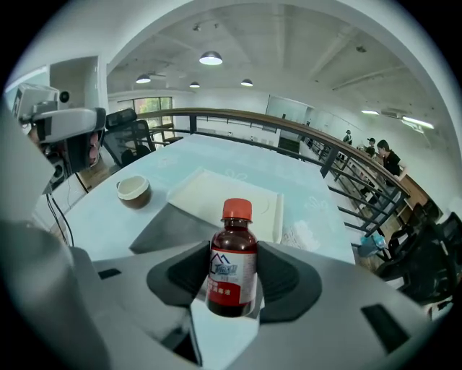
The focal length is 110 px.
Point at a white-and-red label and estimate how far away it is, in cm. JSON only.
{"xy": [232, 285], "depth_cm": 6.9}
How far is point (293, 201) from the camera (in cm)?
37.1
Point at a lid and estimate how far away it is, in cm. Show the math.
Pixel: (234, 207)
Edges: (237, 217), (238, 198)
Size in pixels = sqrt((238 - 237)**2 + (217 - 198)**2) = 19 px
Real size ~ 1.8 cm
Distance from the camera = focal length * real size / size in pixels = 110 * 1.8 / 19 = 10.4 cm
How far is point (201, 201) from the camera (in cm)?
23.2
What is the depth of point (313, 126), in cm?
506.5
